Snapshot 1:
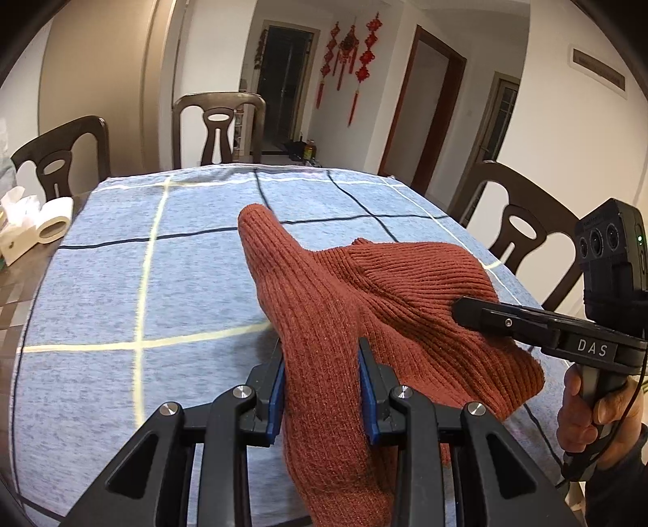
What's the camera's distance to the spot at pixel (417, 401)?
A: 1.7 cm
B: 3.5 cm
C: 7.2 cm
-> C: 7.2 cm
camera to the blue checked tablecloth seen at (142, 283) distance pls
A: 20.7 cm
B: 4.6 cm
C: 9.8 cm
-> A: 20.7 cm
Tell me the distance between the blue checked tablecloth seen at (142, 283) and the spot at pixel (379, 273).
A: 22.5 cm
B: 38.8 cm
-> A: 22.5 cm
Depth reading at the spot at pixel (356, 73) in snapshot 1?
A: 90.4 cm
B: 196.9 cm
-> B: 196.9 cm
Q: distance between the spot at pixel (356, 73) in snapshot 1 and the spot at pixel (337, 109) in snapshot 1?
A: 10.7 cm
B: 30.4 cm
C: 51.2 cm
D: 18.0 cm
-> C: 51.2 cm
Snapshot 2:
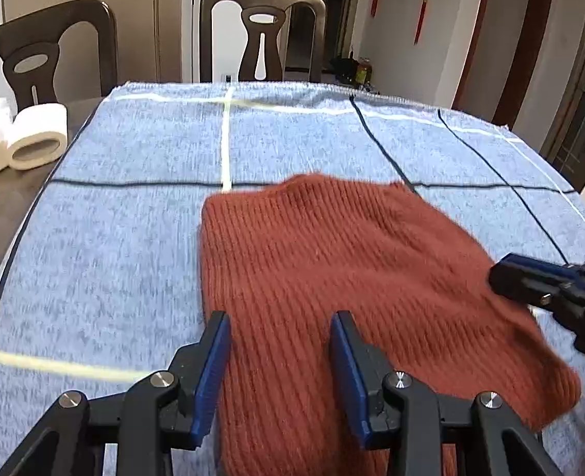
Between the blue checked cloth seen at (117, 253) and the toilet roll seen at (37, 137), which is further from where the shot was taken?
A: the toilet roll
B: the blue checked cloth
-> A: the toilet roll
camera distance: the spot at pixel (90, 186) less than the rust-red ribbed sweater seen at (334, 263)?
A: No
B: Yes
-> A: No
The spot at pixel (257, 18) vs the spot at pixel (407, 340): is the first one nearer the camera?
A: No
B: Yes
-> A: No
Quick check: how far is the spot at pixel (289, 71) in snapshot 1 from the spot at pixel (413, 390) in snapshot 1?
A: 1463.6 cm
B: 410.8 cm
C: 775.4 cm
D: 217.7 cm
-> B: 410.8 cm
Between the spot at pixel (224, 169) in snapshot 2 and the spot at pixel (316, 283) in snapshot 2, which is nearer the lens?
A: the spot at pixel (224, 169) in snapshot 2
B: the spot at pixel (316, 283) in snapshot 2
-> B: the spot at pixel (316, 283) in snapshot 2
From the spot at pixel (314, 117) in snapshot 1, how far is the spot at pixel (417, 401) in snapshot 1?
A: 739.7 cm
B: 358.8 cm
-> B: 358.8 cm
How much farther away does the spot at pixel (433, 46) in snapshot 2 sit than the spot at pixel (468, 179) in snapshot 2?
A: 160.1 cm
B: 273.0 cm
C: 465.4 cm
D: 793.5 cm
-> A: 160.1 cm
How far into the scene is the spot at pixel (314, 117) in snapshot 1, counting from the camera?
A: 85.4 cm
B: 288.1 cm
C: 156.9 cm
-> B: 288.1 cm
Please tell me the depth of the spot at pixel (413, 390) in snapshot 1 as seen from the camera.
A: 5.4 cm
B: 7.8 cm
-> B: 7.8 cm
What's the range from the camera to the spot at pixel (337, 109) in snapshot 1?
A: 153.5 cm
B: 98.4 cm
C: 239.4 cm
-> C: 239.4 cm
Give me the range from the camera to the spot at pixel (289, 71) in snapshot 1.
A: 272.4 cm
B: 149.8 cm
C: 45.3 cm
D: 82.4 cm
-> A: 272.4 cm
